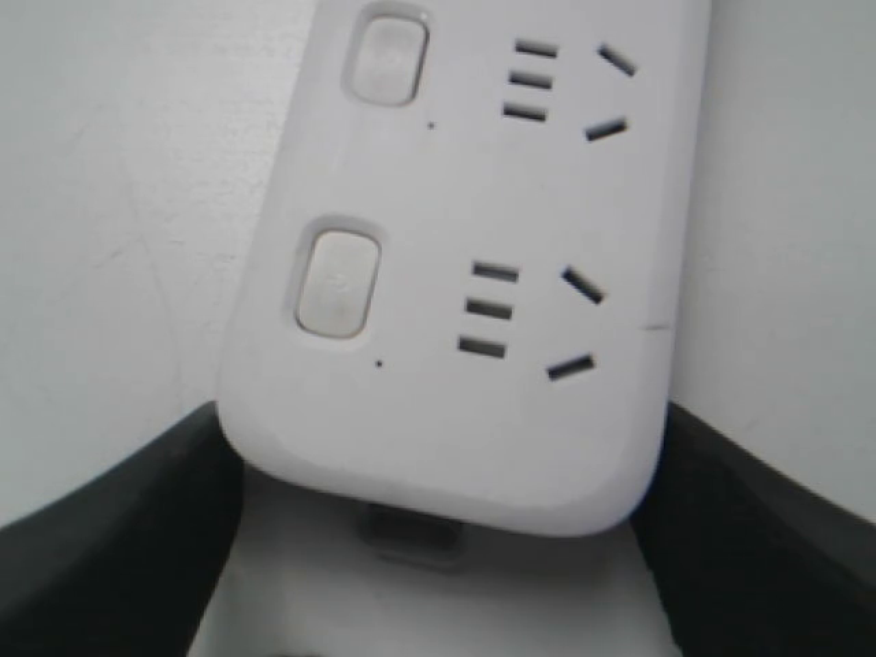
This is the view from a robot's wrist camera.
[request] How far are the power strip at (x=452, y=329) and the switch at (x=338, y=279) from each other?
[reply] 18 mm.
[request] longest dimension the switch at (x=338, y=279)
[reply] 16 mm.
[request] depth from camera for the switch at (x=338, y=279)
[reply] 97 mm.
